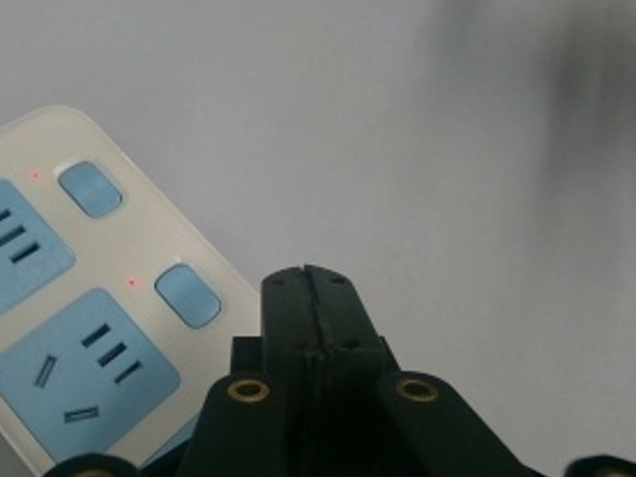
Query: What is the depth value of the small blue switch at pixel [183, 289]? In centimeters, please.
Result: Roughly 13.7 cm
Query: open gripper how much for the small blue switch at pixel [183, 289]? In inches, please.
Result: Roughly 0.5 in
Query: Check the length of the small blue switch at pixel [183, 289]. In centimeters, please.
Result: Roughly 1.8 cm
